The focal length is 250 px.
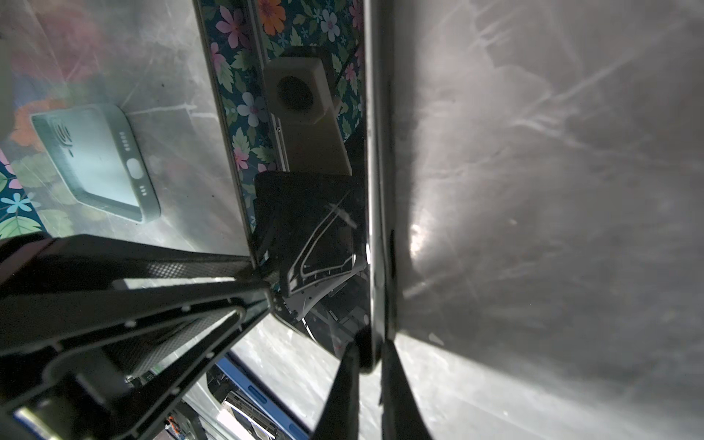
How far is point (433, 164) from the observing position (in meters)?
0.073

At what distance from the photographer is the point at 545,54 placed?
0.053 m

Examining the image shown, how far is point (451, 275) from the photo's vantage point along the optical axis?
0.268 ft

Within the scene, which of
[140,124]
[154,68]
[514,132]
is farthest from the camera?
[140,124]

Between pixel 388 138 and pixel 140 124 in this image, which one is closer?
pixel 388 138

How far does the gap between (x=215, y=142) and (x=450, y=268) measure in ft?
0.390

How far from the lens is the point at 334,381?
73 mm

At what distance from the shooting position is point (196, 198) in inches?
5.74

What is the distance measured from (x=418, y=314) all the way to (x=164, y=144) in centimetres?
16.4

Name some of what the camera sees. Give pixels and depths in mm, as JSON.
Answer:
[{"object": "phone case", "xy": [95, 160], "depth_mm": 193}]

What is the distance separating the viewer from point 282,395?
0.595 ft

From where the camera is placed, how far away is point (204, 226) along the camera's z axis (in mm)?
152

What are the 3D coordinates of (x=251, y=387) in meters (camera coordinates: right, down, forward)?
(-0.090, 0.127, 0.190)

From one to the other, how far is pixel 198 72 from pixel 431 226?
0.117 meters

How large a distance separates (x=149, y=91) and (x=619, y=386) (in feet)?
0.736

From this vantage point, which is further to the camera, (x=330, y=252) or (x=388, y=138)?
(x=330, y=252)

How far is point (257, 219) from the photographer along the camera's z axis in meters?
0.108

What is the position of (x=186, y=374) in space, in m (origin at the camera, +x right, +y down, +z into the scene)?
(-0.072, 0.060, 0.097)
